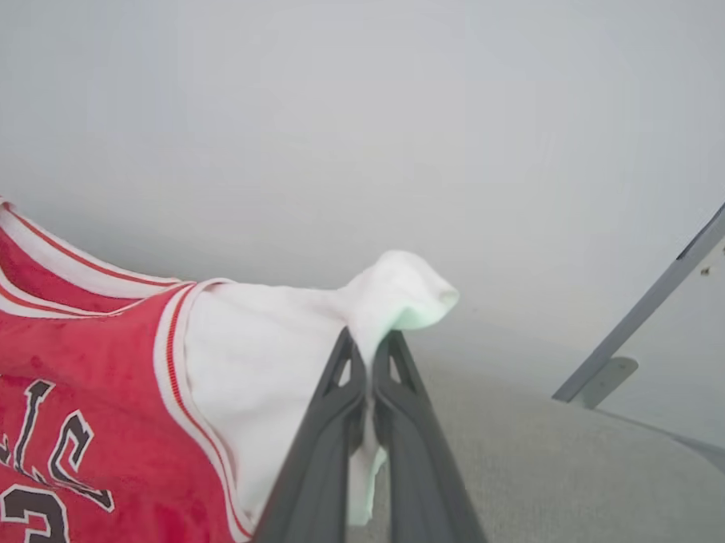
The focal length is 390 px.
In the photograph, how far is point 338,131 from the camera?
0.407 meters

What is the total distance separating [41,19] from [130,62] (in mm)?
105

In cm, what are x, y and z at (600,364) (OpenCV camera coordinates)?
(36.7, 14.3, 60.8)

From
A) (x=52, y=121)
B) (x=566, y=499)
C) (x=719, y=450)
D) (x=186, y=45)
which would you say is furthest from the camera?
(x=719, y=450)

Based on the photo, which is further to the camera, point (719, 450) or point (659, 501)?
point (719, 450)

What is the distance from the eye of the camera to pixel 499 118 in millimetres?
360

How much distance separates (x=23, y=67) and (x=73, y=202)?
200mm

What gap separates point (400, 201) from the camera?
1.463 feet

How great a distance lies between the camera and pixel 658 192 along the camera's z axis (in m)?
0.368

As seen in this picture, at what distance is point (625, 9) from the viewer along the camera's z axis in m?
0.284

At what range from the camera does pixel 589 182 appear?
1.242 ft

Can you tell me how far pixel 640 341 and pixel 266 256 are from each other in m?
0.551

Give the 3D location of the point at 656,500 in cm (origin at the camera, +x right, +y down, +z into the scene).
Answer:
(26.3, 20.5, 34.9)

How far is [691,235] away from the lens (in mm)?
389

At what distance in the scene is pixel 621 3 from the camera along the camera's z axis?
282 mm

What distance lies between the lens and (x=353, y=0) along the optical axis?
12.77 inches

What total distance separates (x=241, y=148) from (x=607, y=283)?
0.445 m

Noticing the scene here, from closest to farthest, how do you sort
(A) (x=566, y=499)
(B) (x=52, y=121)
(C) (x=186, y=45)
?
1. (A) (x=566, y=499)
2. (C) (x=186, y=45)
3. (B) (x=52, y=121)

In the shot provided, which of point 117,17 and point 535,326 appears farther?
point 535,326

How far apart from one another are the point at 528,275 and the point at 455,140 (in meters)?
0.190

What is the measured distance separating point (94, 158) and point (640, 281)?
2.252 feet

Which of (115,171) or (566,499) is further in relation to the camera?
(115,171)

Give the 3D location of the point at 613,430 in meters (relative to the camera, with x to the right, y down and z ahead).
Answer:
(0.253, 0.160, 0.397)
